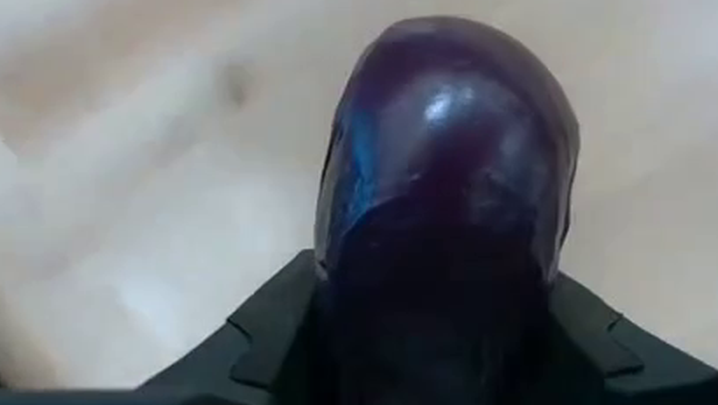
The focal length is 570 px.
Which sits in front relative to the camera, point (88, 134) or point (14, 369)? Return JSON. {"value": "point (88, 134)"}
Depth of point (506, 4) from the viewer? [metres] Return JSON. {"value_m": 0.127}
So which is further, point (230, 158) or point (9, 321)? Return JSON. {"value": "point (9, 321)"}
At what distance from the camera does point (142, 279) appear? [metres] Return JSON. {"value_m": 0.160}
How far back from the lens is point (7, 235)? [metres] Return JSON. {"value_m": 0.161}
